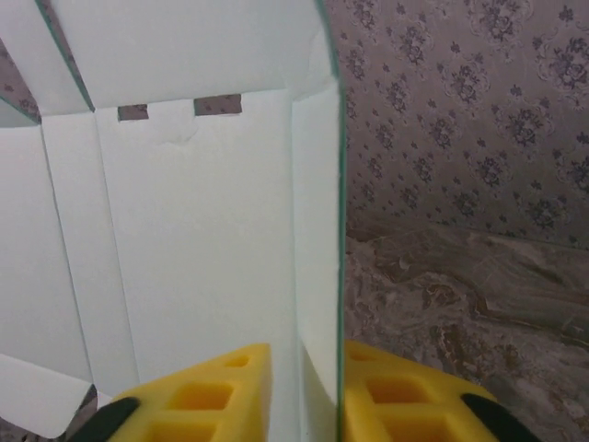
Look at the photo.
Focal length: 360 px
Q: What's the z-distance of the paper box seen at (184, 239) from the camera (meters)?
A: 0.133 m
Q: Is the spot at (233, 302) further away from the camera than the spot at (350, 174)? (Y/N)
A: N
Q: Which would the camera see as farther away: the spot at (341, 37) or the spot at (536, 113)?
A: the spot at (341, 37)
